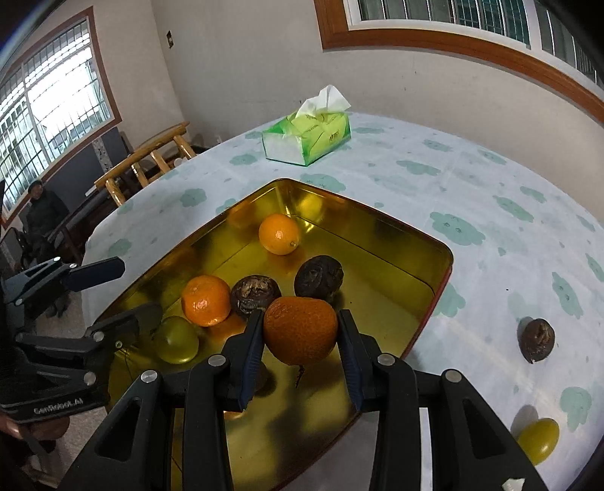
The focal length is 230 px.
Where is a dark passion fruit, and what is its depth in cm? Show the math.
Position in the image: (319, 277)
Edge pixels: (297, 272), (342, 281)
Size in the image = sqrt((342 - 297)**2 + (281 - 272)**2) = 46 px
Physical size ~ 3.4 cm
Distance = focal length * physical size / size in the image = 230 * 3.4 / 46 = 17.0 cm
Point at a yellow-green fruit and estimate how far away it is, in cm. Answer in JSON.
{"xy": [174, 338], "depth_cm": 14.1}
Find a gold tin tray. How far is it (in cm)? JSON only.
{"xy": [397, 270], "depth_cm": 18.3}
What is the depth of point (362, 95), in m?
0.67
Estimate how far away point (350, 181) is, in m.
0.29
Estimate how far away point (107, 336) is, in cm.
8.7
